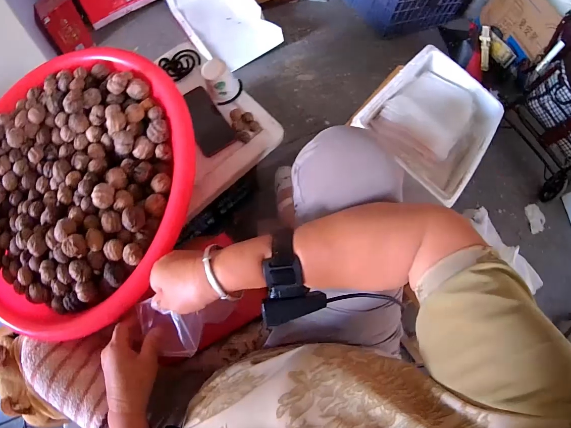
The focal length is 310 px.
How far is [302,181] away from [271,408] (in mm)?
254

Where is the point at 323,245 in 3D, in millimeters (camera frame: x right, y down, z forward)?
(35, 30, 288)

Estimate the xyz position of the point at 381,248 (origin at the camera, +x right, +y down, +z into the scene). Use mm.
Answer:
(90, 33, 281)

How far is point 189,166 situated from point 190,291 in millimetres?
184

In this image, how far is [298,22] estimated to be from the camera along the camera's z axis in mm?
1061

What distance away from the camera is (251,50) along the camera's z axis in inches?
38.08

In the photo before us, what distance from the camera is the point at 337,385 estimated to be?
0.241 m

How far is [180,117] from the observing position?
42.5 cm

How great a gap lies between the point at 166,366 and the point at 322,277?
38.9cm

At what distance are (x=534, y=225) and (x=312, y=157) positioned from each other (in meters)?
1.079

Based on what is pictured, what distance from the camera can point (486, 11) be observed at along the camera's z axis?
101.6cm

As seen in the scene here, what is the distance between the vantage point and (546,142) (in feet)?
2.647

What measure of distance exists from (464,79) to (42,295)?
0.946m

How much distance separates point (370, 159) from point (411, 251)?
0.115 meters

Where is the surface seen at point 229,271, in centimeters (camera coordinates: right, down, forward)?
(-5.3, 5.6, 29.3)

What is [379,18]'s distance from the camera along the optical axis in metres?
0.986

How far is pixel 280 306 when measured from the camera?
0.332m

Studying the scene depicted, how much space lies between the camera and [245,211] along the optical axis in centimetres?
84.3
